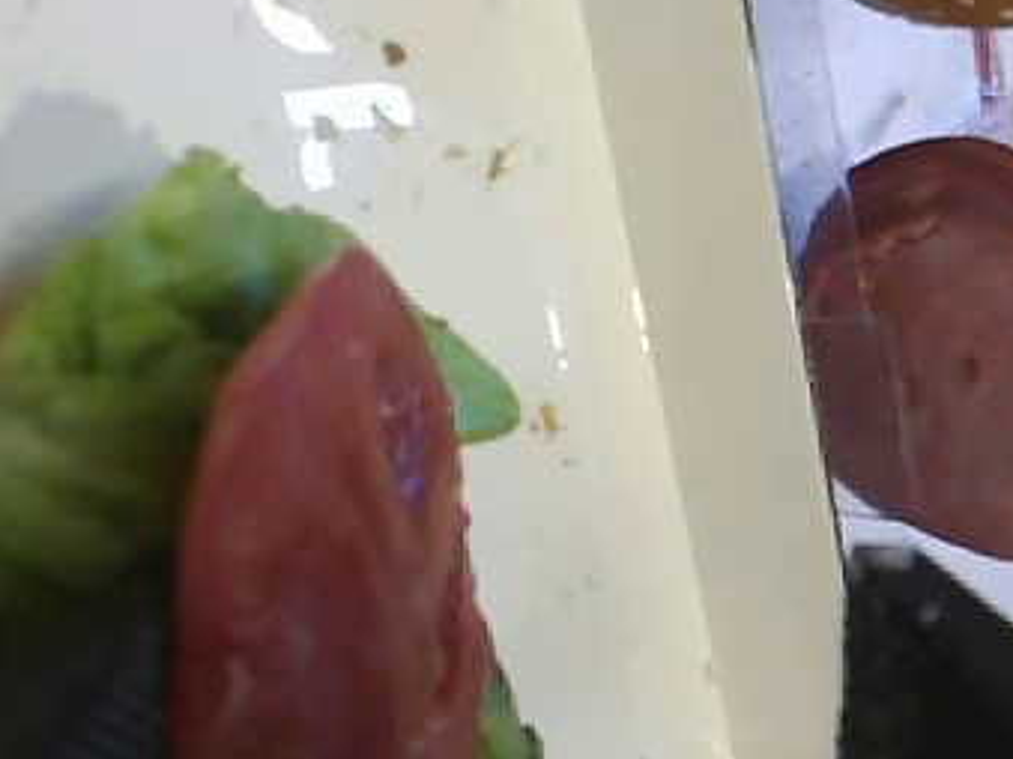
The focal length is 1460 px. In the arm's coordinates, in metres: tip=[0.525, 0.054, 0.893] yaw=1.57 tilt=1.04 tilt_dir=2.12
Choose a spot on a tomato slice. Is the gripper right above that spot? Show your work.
Tomato slice: at (330, 742)
Going straight down, the gripper lands at: (415, 640)
Offset right in the picture ~ -0.012 m
Offset up in the picture ~ -0.006 m
Picture right, in the arm's axes = (cos(yaw), sin(yaw)) = (cos(1.57), sin(1.57)) = (0.001, 1.000)
Picture up, in the arm's axes = (-sin(yaw), cos(yaw)) = (-1.000, 0.001)
Move = offset right * picture right + offset up * picture up = -0.012 * (0.001, 1.000) + (-0.006) * (-1.000, 0.001) = (0.006, -0.012) m
Target = tip + move = (0.525, 0.054) + (0.006, -0.012) = (0.531, 0.042) m
Length of the move = sqrt(0.006**2 + (-0.012)**2) = 0.013 m
Lined up (within 0.02 m)? 0.013 < 0.02, so yes
